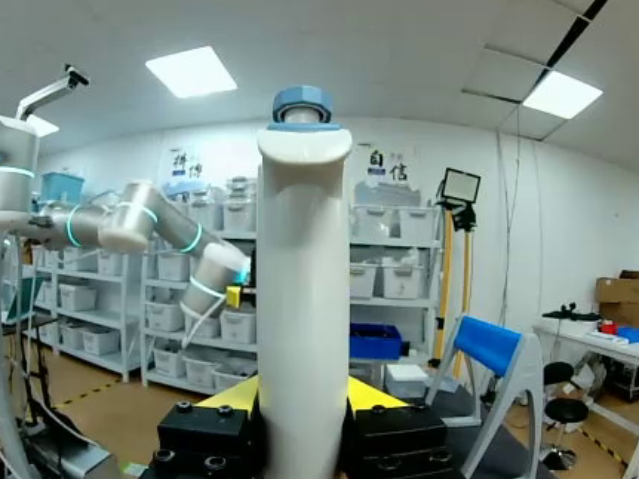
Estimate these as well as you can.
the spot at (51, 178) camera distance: 2.48 m
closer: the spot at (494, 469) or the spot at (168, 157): The spot at (494, 469)
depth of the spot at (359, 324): 2.58 m
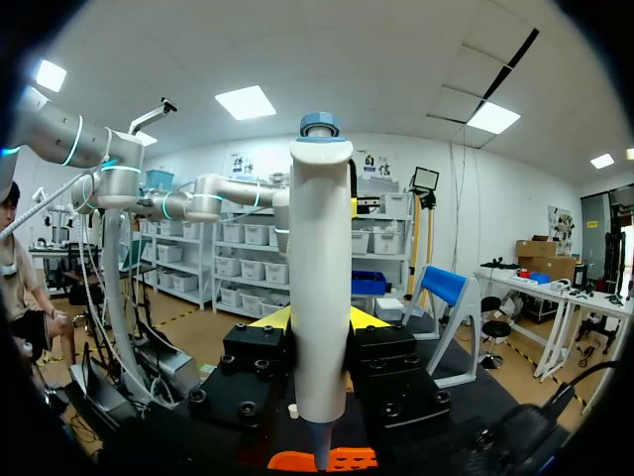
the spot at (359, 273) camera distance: 2.57 m
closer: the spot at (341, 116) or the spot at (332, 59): The spot at (332, 59)
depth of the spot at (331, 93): 1.92 m
